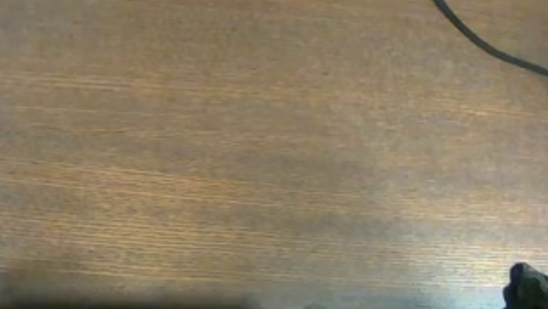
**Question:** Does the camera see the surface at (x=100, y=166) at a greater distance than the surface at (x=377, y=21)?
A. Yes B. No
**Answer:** B

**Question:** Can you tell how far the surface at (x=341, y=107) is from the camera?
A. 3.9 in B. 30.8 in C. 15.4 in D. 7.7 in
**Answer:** C

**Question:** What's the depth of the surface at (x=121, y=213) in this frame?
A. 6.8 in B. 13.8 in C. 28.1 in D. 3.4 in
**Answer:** B

